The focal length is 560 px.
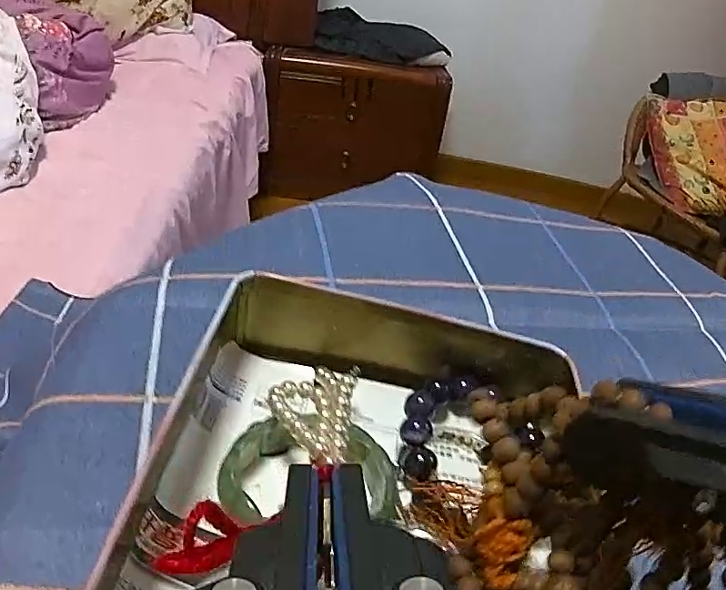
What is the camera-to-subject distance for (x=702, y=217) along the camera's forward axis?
1.227m

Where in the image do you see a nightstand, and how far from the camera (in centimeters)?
(358, 119), 158.6 centimeters

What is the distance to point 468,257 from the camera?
36.7 cm

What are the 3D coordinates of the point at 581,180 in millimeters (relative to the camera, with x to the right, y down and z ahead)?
(915, -483, 2189)

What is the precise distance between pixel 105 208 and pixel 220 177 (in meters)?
0.367

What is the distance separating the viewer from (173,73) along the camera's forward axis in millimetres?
1202

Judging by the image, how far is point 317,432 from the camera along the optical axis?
19.3 centimetres

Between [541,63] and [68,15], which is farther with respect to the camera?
[541,63]

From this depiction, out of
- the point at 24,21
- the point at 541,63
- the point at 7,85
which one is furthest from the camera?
the point at 541,63

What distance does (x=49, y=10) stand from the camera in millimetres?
905

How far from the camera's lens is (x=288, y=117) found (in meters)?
1.570

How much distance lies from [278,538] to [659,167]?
59.26 inches

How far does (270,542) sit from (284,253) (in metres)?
0.252

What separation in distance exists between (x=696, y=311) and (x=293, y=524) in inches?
15.52

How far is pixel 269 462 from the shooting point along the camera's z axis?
20.7 centimetres

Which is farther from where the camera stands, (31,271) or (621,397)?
(31,271)

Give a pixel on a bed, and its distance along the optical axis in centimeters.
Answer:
(40,256), 54.9 centimeters

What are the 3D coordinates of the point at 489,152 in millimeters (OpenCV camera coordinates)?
(495, -557, 2109)

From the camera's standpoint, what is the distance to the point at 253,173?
1316 mm

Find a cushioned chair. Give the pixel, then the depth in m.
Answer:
[722, 156], 1.221 m
